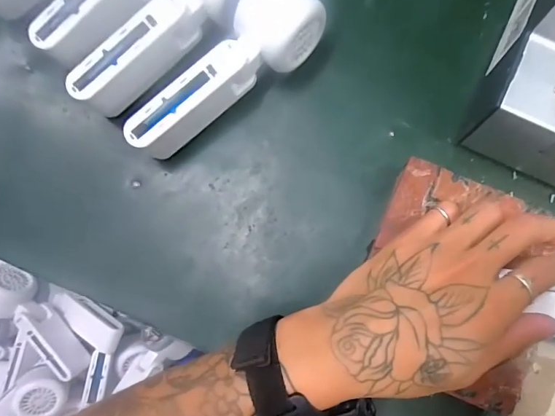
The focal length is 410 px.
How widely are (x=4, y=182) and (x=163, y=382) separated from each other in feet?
0.659

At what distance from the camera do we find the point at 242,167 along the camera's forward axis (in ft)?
1.108

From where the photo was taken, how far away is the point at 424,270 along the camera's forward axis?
0.734 ft

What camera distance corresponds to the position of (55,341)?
54.6 cm

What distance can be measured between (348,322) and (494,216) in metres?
0.105

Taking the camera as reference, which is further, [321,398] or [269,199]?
[269,199]

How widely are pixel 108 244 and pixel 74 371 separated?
31.1 cm

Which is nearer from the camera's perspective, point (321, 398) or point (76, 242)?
point (321, 398)

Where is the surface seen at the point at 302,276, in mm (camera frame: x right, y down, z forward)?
(21, 54, 316)

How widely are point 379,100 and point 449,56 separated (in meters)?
0.069

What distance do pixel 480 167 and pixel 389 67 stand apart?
11.0cm

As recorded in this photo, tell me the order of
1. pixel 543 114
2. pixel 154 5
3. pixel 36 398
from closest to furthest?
pixel 543 114
pixel 154 5
pixel 36 398

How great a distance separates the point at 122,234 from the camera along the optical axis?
1.083ft

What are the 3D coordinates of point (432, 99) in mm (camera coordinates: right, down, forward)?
(127, -87, 325)

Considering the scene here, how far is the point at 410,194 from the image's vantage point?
28.0cm

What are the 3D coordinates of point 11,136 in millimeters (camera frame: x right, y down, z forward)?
(-200, -52, 359)

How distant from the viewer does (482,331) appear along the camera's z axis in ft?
0.664

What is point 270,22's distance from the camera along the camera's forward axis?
0.306 meters

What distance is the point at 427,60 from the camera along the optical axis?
1.095ft

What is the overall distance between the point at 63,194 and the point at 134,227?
0.194ft

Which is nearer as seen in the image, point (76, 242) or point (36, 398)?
point (76, 242)

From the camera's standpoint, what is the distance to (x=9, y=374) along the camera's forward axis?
23.62 inches

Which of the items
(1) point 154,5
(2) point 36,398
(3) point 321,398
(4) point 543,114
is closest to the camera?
(3) point 321,398
